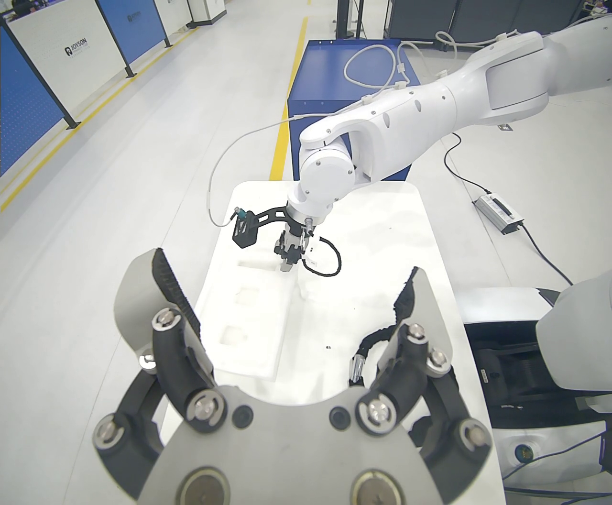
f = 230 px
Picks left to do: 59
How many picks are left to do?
59 picks
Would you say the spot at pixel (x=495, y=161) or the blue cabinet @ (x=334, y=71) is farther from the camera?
The spot at pixel (x=495, y=161)
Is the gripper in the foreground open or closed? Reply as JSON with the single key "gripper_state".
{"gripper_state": "open"}
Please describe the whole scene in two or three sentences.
A white table stands on a pale, shiny floor, with a white robot arm reaching over it from the upper right. A blue cabinet is behind the table, and blue and white partition panels stand beside a yellow floor line on the left. The gripper's dark linkages and grey fingers fill the lower part of the view.
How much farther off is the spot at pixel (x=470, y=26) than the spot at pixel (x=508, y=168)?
Roughly 108 cm
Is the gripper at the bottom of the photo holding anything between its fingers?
No, it doesn't appear to be holding anything.
